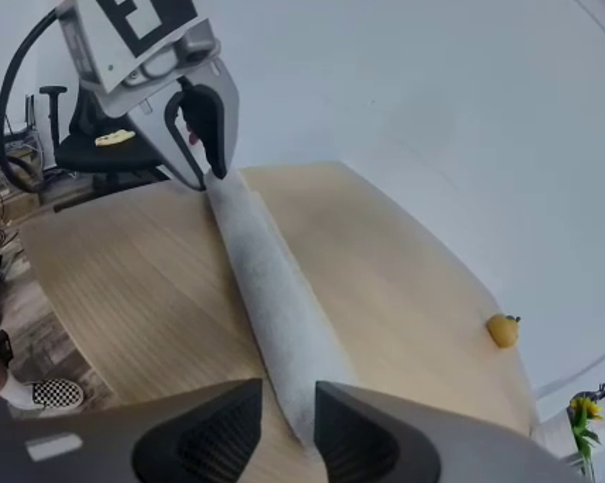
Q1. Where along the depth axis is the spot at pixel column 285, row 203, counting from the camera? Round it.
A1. approximately 34 centimeters

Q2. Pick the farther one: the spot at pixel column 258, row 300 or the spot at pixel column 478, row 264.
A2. the spot at pixel column 478, row 264

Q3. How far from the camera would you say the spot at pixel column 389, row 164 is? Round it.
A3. approximately 87 centimeters

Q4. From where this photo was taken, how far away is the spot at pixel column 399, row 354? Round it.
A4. approximately 21 centimeters

